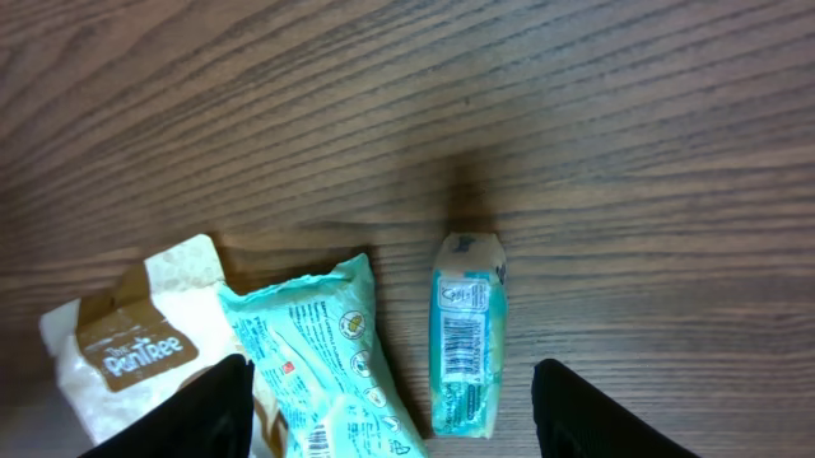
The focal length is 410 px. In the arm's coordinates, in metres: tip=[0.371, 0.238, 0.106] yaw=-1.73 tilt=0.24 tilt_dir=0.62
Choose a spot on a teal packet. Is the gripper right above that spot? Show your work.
Teal packet: at (467, 303)
Spot straight below the gripper: (432, 282)
Error right in the image: about 0.013 m
Error up in the image: about -0.007 m
Image right, in the arm's axes = (cos(yaw), sin(yaw)) = (cos(-1.73), sin(-1.73)) = (-0.159, -0.987)
Image up, in the arm's axes = (-sin(yaw), cos(yaw)) = (0.987, -0.159)
Move = error right * image right + error up * image up = 0.013 * (-0.159, -0.987) + (-0.007) * (0.987, -0.159) = (-0.009, -0.012) m
Target = tip + move = (0.371, 0.238) + (-0.009, -0.012) = (0.362, 0.226) m
Length of the move = sqrt((-0.009)^2 + (-0.012)^2) = 0.015 m
Lined up (within 0.02 m)? 0.015 < 0.02, so yes
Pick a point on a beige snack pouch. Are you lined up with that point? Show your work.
Beige snack pouch: at (134, 337)
Spot straight below the gripper: (432, 282)
Error right in the image: about -0.178 m
Error up in the image: about -0.065 m
Image right, in the arm's axes = (cos(yaw), sin(yaw)) = (cos(-1.73), sin(-1.73)) = (-0.159, -0.987)
Image up, in the arm's axes = (-sin(yaw), cos(yaw)) = (0.987, -0.159)
Move = error right * image right + error up * image up = -0.178 * (-0.159, -0.987) + (-0.065) * (0.987, -0.159) = (-0.036, 0.186) m
Target = tip + move = (0.371, 0.238) + (-0.036, 0.186) = (0.335, 0.424) m
Length of the move = sqrt((-0.036)^2 + 0.186^2) = 0.189 m
Lined up (within 0.02 m)? 0.189 >= 0.02, so no
